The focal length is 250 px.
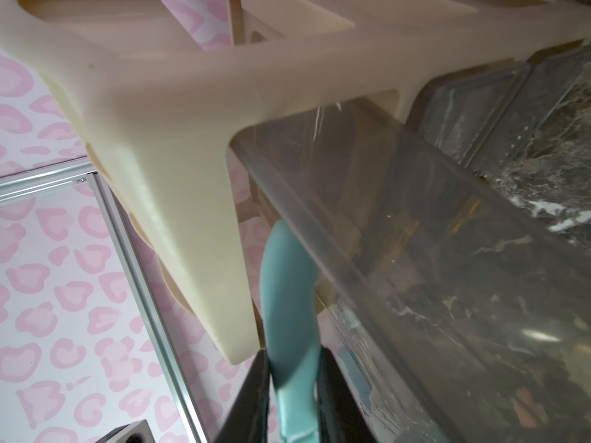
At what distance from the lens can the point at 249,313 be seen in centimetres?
14.6

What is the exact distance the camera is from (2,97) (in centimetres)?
32.0

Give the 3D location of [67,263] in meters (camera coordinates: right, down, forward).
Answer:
(-0.472, 0.081, 0.505)

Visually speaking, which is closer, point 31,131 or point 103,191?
point 31,131

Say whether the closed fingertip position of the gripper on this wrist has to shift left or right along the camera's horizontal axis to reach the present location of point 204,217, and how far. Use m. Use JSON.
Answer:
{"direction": "left", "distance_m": 0.028}

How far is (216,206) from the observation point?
0.08 meters

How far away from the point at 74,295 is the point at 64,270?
52 millimetres

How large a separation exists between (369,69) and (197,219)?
70 mm

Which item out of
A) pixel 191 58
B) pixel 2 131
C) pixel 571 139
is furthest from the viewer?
pixel 2 131

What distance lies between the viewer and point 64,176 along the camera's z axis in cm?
49.1

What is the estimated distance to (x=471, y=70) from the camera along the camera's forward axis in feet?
0.33

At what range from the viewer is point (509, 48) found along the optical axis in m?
0.11

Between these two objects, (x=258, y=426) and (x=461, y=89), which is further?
(x=461, y=89)

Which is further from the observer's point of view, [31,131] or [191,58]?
[31,131]

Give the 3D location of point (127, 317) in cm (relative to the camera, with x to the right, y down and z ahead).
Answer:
(-36.7, 19.5, 53.3)

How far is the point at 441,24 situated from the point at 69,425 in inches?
30.74

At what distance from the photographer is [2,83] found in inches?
11.91

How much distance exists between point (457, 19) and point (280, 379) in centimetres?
15.0

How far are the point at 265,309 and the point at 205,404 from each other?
0.64m

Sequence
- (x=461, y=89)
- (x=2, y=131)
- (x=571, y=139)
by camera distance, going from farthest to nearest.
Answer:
(x=2, y=131) > (x=571, y=139) > (x=461, y=89)

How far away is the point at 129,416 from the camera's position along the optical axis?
51.9 centimetres

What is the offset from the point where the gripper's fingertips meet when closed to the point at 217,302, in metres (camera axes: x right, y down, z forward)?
(-0.037, -0.014, 0.024)

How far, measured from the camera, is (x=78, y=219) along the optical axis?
0.52 meters

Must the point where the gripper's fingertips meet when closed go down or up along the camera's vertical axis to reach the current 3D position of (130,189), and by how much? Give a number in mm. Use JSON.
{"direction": "up", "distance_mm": 59}

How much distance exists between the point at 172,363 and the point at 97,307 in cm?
19.2

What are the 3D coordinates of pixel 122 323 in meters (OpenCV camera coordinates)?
(-0.374, 0.206, 0.529)

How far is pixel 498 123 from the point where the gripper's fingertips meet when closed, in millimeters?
157
